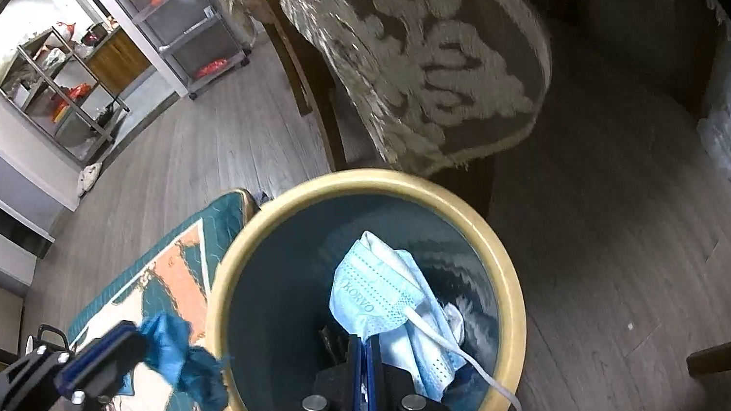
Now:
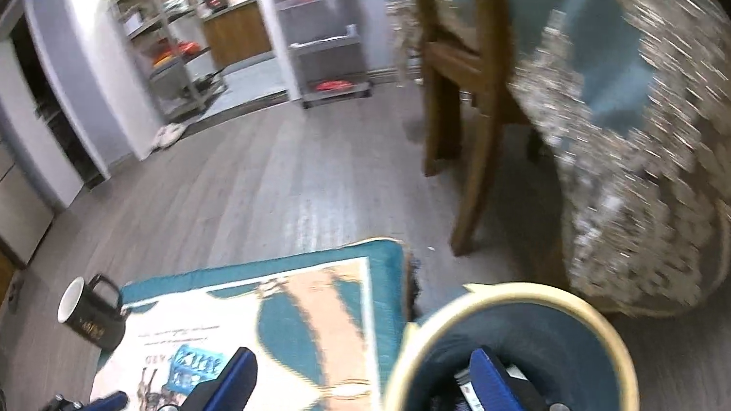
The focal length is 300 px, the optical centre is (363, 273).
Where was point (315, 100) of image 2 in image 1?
[200, 88]
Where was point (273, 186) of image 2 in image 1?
[176, 183]
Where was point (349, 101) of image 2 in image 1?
[230, 76]
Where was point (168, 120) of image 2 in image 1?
[84, 163]
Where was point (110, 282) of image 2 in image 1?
[52, 328]
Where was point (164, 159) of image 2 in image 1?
[91, 200]
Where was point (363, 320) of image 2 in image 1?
[202, 275]
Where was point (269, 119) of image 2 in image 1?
[166, 123]
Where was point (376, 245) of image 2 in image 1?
[215, 203]
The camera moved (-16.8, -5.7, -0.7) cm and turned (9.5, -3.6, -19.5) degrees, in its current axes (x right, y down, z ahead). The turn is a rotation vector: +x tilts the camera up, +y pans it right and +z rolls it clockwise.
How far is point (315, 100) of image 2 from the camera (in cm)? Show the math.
In image 1: (200, 88)
Lens distortion: too large to triangulate
Estimated depth ~ 128.6 cm
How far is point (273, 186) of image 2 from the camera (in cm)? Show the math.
In image 1: (176, 183)
Lens distortion: too large to triangulate
Estimated depth ~ 92.7 cm
